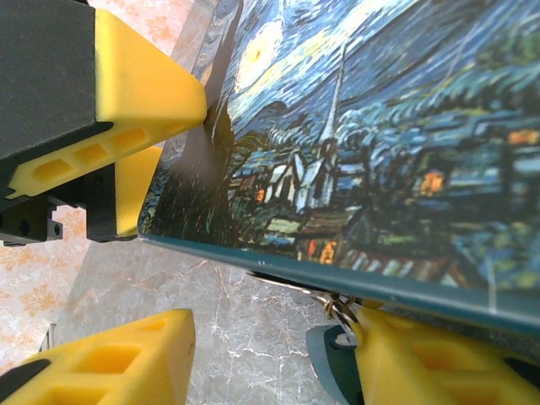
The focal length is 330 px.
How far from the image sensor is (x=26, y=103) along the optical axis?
0.081 m

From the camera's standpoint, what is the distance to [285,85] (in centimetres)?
7.7

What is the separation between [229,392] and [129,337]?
4.50 inches

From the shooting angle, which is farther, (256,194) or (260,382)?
(260,382)

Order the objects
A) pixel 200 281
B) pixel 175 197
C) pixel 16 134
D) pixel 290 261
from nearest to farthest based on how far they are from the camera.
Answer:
pixel 290 261 < pixel 16 134 < pixel 175 197 < pixel 200 281

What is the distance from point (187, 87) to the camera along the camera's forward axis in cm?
10.7

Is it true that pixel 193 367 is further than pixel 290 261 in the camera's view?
Yes

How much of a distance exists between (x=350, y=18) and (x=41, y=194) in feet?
0.472

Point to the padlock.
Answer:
[329, 359]

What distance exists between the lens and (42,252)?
22.97 inches

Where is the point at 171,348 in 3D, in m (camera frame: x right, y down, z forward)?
(-0.023, 0.034, 0.075)

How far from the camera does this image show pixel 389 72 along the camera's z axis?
0.052 meters

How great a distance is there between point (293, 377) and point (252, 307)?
0.150 feet

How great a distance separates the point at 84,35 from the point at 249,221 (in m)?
0.070

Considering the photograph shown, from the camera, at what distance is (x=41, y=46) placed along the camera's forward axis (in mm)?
85

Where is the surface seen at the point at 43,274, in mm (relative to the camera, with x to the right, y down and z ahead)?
(-414, 135, 587)

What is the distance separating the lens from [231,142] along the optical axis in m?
0.089

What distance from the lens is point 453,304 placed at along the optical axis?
0.033 m
